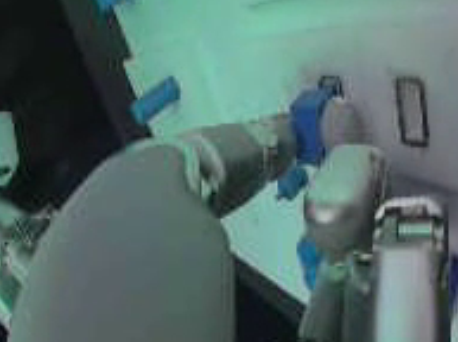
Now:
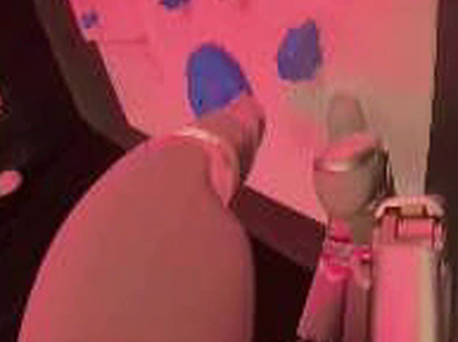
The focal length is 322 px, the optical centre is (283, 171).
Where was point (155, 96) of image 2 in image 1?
[252, 239]
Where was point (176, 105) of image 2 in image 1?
[279, 257]
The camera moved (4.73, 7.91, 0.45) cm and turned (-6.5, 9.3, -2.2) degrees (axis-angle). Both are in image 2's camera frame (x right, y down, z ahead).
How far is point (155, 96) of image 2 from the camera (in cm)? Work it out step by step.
In image 1: (252, 239)
Lens distortion: too large to triangulate
Depth ≈ 31.3 cm
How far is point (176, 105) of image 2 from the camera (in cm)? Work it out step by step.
In image 1: (279, 257)
Lens distortion: too large to triangulate
Depth ≈ 29.1 cm
